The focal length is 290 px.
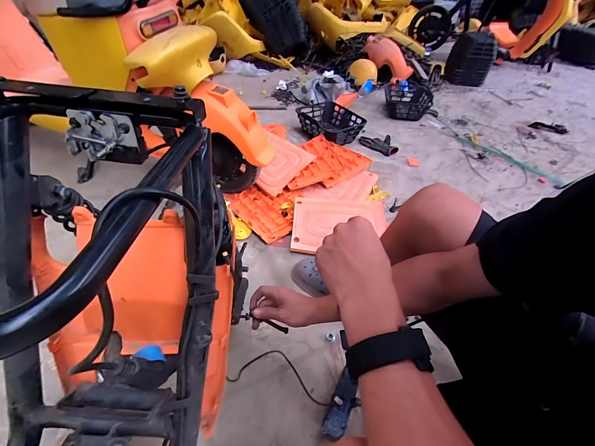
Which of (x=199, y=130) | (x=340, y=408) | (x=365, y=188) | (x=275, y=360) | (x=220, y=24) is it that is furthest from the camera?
(x=220, y=24)

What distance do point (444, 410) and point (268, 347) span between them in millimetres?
584

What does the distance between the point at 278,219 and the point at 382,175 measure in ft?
1.882

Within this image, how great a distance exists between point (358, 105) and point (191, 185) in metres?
1.972

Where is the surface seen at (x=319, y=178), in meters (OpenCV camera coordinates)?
(0.089, -0.178, 1.154)

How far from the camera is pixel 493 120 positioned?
186.5cm

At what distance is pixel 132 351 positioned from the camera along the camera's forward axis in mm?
445

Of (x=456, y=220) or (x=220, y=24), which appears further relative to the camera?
(x=220, y=24)

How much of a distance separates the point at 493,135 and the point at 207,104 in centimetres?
168.2

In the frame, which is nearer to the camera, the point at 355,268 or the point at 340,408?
the point at 355,268

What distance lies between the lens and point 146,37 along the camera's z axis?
75.3cm

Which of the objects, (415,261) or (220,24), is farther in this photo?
(220,24)

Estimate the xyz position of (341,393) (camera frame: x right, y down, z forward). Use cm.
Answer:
(9.7, 37.4, 63.2)

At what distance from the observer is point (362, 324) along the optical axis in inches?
9.67

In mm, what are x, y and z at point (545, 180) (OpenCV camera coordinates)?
(1166, -198, 1355)

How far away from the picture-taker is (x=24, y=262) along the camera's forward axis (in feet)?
1.086

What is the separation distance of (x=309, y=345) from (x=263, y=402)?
0.546 feet

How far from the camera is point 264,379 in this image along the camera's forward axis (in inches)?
26.57

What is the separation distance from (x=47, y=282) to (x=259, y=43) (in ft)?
8.294

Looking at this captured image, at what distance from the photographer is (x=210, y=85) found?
856 millimetres

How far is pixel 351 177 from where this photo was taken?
1.247 m

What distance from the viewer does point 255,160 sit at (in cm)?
92.9

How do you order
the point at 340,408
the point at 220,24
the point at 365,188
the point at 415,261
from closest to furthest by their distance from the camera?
the point at 415,261
the point at 340,408
the point at 365,188
the point at 220,24
